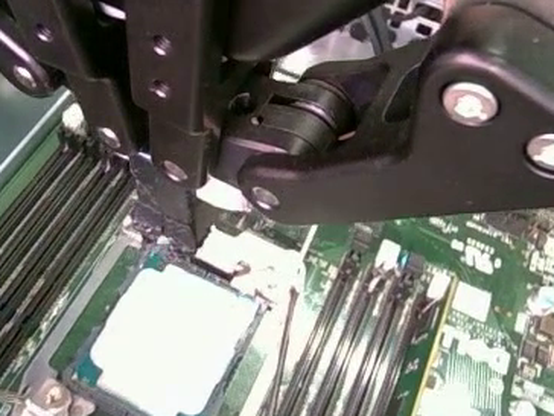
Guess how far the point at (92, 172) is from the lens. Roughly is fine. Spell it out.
twenty-four centimetres

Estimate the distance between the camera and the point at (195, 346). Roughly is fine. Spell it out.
twenty-one centimetres

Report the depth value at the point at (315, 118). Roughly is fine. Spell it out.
eleven centimetres

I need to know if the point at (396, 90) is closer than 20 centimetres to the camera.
yes

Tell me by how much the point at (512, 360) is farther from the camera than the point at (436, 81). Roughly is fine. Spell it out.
sixteen centimetres

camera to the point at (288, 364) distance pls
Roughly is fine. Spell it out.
twenty-two centimetres

